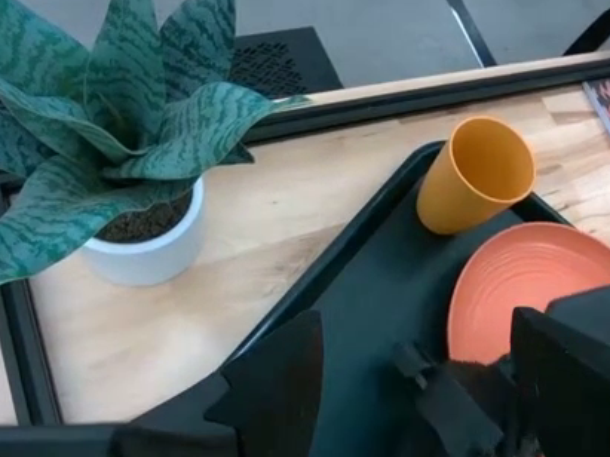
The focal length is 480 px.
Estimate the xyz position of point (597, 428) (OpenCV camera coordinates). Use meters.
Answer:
(0.044, 0.030, 0.065)

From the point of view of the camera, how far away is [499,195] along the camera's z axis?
401 millimetres

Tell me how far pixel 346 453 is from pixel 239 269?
167mm

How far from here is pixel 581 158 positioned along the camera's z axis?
0.531 metres

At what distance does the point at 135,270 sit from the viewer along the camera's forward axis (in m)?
0.346

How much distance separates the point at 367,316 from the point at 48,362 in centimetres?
23.4

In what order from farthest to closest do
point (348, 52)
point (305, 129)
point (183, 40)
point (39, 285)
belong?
point (348, 52)
point (305, 129)
point (39, 285)
point (183, 40)

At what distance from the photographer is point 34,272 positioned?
0.625 feet

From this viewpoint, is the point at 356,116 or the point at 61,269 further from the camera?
the point at 356,116

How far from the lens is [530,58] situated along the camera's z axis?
1.758 meters

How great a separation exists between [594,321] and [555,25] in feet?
6.890

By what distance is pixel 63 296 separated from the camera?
37.1cm

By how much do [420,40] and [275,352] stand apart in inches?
71.03

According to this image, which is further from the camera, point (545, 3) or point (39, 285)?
point (545, 3)

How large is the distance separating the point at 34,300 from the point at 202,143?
8.51 inches

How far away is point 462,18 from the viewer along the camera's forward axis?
1790 millimetres

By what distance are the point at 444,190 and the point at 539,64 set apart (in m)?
0.302

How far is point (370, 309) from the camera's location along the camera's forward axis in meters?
0.407

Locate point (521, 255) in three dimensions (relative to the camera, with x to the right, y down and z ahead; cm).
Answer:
(20.5, 2.6, 43.2)

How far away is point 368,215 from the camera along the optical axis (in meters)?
0.425

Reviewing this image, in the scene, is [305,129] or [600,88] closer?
[305,129]

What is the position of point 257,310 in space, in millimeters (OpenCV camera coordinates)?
(-37, 66, 392)

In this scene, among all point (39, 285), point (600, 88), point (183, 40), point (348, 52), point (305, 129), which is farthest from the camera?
point (348, 52)
